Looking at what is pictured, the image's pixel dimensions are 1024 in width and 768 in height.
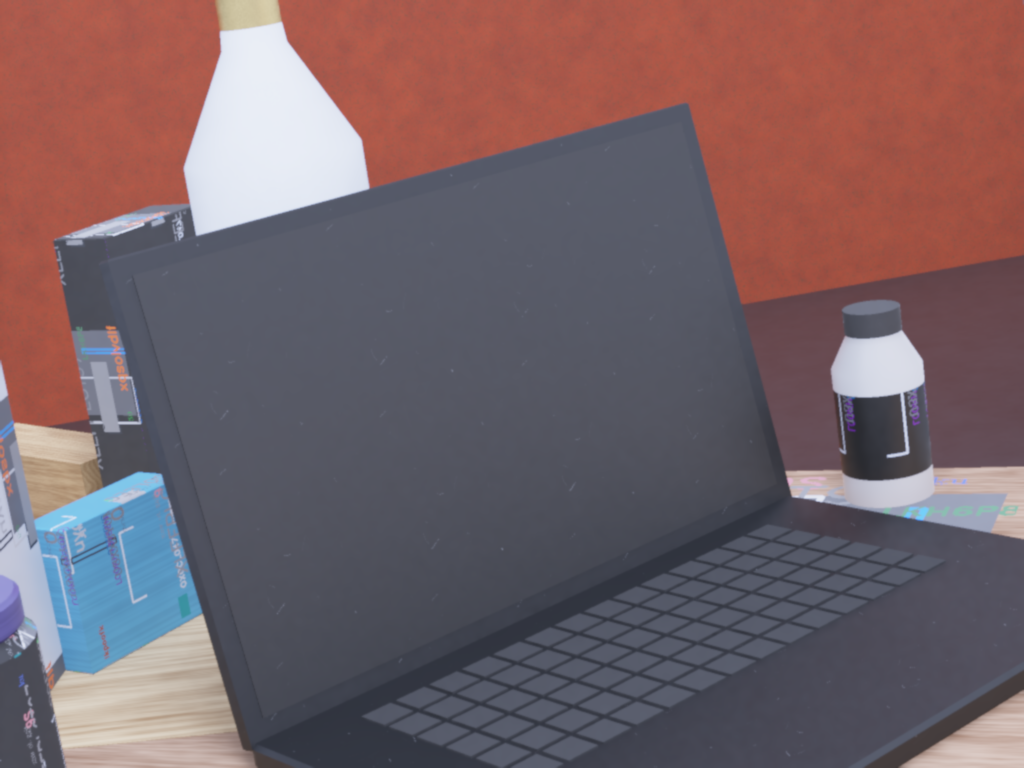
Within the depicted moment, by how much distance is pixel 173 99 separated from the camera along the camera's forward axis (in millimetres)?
4423

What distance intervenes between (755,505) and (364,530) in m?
0.25

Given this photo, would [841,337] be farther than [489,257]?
Yes

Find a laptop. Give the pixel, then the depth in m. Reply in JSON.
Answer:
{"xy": [533, 487], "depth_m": 0.980}

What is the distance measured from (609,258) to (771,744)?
304 millimetres

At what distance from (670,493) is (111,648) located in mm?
289

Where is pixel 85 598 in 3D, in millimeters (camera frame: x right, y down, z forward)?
(-208, 105, 1005)

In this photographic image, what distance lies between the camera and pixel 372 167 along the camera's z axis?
452.2 cm

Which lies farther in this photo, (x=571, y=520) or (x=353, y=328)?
(x=571, y=520)

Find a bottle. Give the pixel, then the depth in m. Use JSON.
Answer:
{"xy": [881, 410], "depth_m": 1.069}

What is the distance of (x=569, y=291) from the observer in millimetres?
1005

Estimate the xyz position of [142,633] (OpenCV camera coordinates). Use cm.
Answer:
(-18.6, 12.6, 103.8)

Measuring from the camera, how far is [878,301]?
108.9 centimetres

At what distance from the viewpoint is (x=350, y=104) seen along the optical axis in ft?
14.71

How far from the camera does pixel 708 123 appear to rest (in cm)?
461.2

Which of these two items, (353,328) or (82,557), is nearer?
(353,328)

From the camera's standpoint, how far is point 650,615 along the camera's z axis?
0.95m

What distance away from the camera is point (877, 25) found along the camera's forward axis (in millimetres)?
4619

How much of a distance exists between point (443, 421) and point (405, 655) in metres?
0.11
